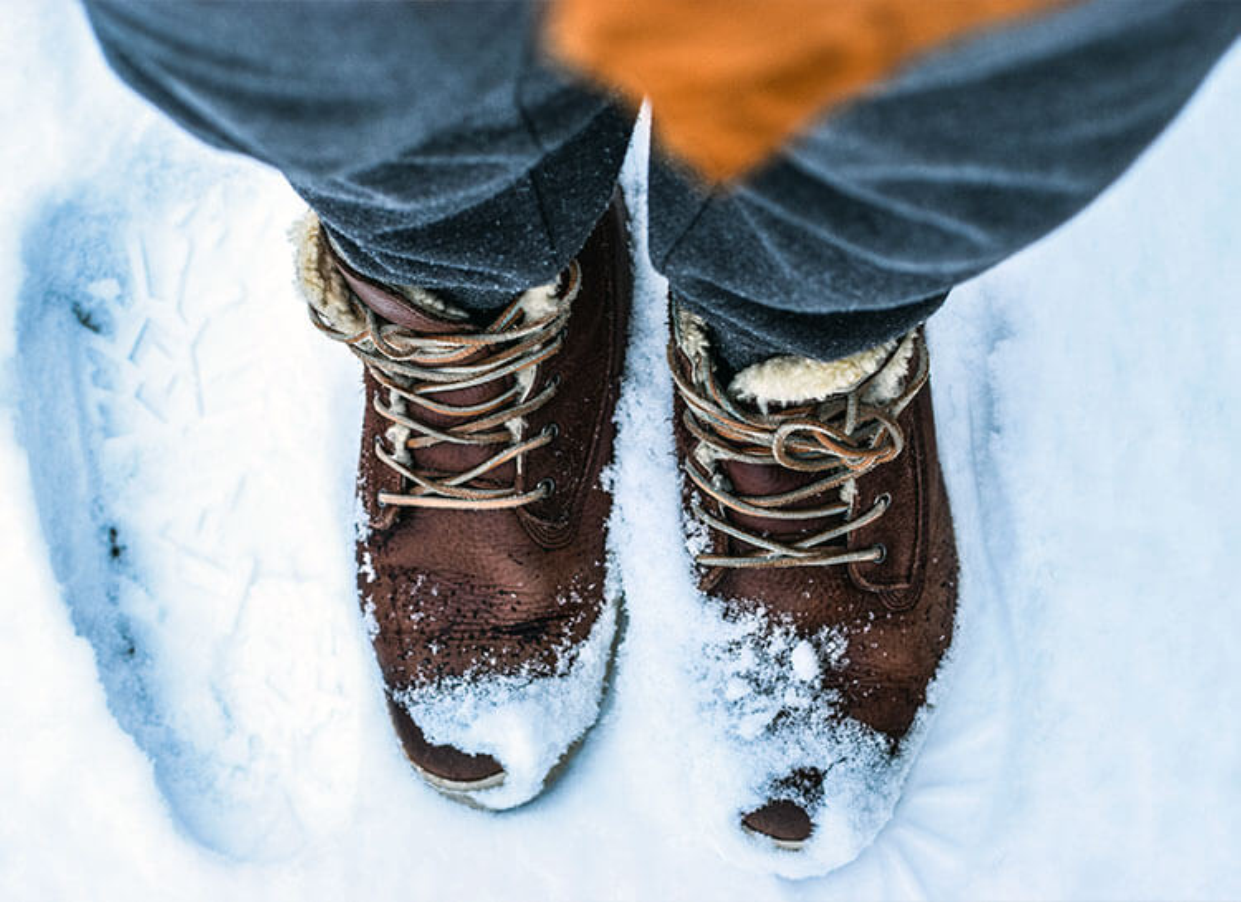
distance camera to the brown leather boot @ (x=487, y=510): 0.602 metres.
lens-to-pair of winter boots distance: 0.610 metres.
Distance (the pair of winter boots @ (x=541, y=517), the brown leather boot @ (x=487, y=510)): 0.025 metres.
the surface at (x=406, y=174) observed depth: 0.401 metres.
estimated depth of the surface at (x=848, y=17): 0.341 metres.
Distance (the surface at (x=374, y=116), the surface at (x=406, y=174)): 0.027 metres.
